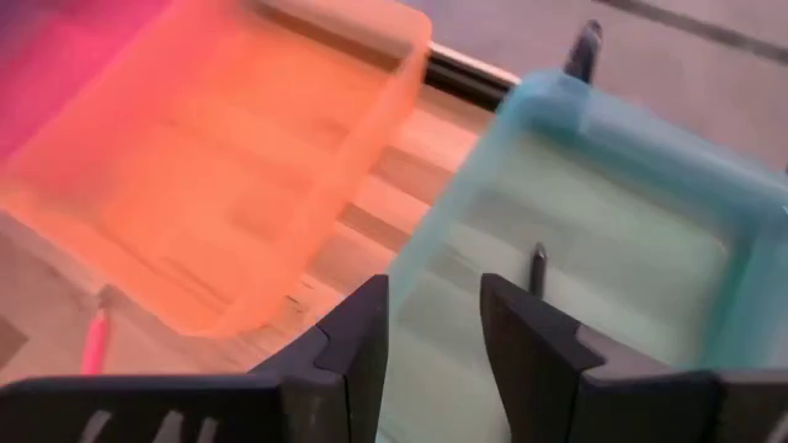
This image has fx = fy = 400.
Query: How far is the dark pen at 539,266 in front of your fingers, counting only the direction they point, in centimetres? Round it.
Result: 15 centimetres
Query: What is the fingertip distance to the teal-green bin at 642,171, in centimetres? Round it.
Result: 25 centimetres
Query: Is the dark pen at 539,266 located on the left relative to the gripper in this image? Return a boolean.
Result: false
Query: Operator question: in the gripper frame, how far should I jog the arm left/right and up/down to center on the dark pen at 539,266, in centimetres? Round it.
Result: 8 centimetres to the right, then 7 centimetres down
